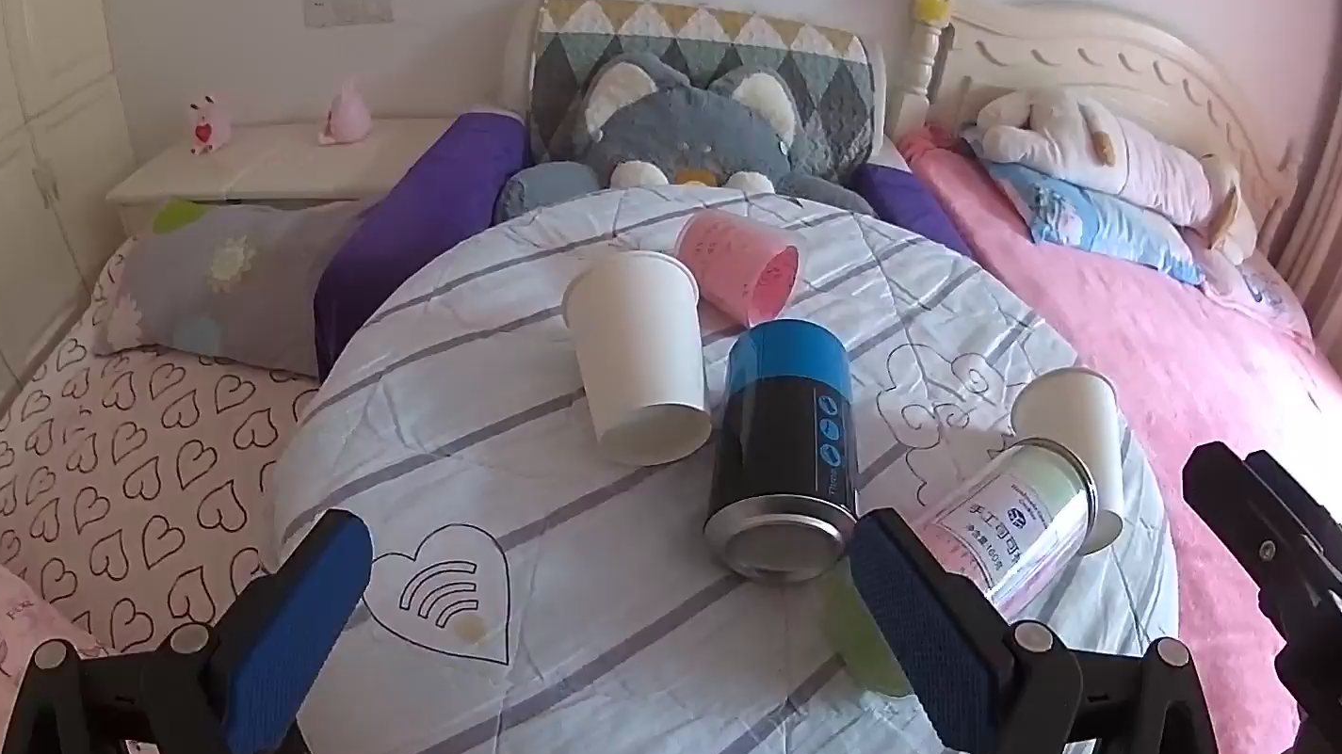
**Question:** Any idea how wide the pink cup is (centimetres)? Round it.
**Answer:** About 6 cm

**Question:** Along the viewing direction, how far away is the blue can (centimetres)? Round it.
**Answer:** About 22 cm

